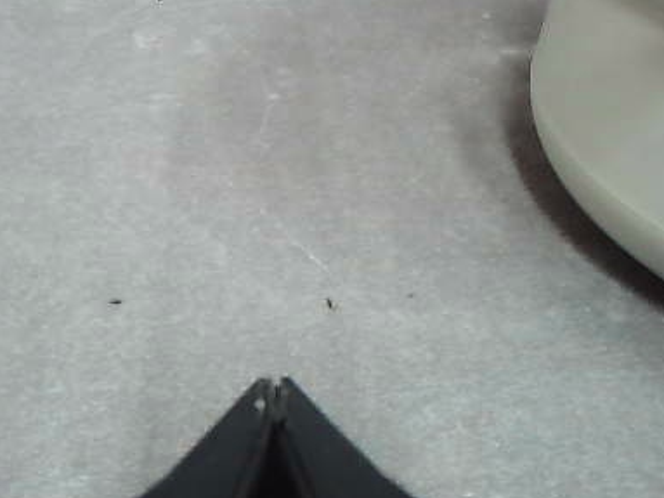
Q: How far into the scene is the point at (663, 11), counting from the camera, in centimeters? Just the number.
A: 22.2
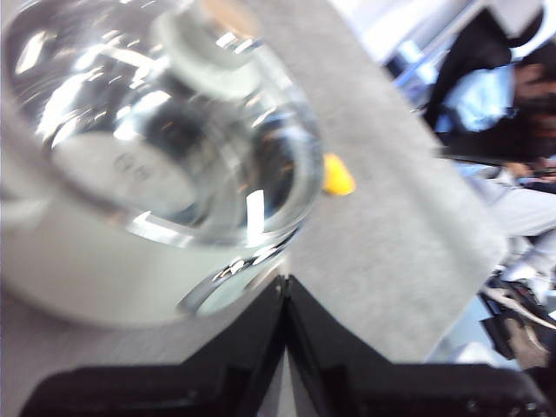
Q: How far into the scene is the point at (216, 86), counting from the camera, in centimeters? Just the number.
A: 23.3
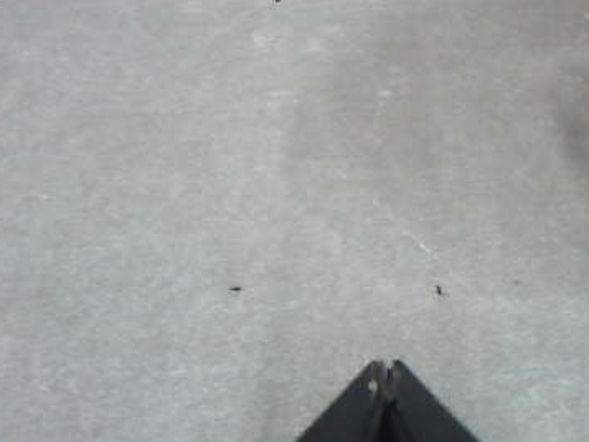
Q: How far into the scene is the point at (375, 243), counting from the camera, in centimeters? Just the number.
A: 28.3
